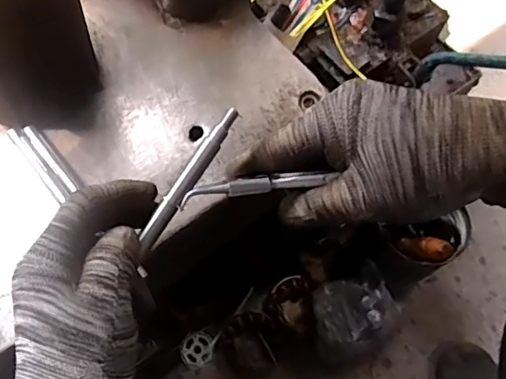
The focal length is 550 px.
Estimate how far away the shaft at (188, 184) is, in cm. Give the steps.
Edges: (234, 109), (140, 250)
Physical span ≈ 10.2 cm
Apparent span = sqrt((234 - 140)^2 + (250 - 109)^2) = 169 px
Depth = focal length * physical span / apparent span = 550 * 10.2 / 169 = 33.2 cm
